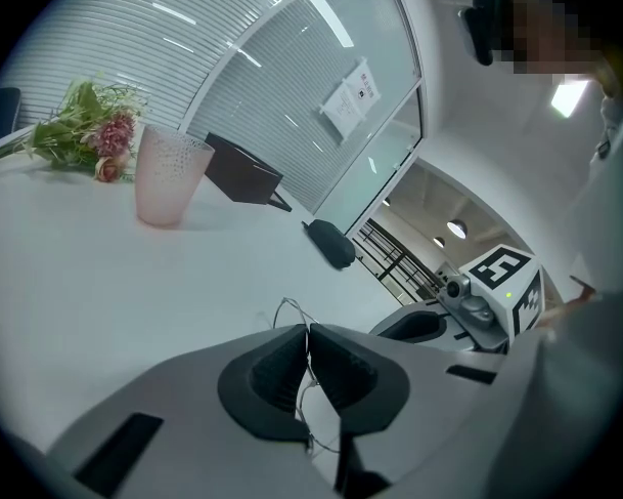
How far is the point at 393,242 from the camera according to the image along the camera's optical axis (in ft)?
6.624

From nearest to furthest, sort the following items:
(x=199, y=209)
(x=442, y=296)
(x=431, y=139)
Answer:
(x=442, y=296) → (x=199, y=209) → (x=431, y=139)

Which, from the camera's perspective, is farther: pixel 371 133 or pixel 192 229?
pixel 371 133

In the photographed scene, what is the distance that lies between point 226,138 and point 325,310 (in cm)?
79.3

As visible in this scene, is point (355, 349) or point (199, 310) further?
point (199, 310)

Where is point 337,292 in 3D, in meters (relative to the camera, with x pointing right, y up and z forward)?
(0.048, -0.080, 0.279)

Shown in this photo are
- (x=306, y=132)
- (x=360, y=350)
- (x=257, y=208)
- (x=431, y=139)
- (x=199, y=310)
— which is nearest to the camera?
(x=360, y=350)

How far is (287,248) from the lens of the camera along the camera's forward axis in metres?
0.294

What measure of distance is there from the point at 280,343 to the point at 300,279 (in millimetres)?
164

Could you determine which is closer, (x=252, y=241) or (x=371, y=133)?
(x=252, y=241)

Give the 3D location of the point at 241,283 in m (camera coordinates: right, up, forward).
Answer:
(-0.077, -0.038, 0.160)

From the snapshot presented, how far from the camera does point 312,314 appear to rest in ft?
0.638

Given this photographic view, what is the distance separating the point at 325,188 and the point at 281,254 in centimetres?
108.6

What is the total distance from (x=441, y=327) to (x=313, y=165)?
3.540 ft

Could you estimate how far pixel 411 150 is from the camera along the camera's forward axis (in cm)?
168.8

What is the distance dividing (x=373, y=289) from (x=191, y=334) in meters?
0.439

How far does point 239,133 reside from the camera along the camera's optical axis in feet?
1.891

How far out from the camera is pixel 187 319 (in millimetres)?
94

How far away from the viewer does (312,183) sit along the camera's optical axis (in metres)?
1.092

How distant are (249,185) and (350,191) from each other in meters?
1.451

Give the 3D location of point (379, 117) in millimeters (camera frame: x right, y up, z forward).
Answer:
(544, 1048, 956)

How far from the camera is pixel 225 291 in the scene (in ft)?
0.452

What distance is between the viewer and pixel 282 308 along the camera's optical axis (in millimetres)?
170
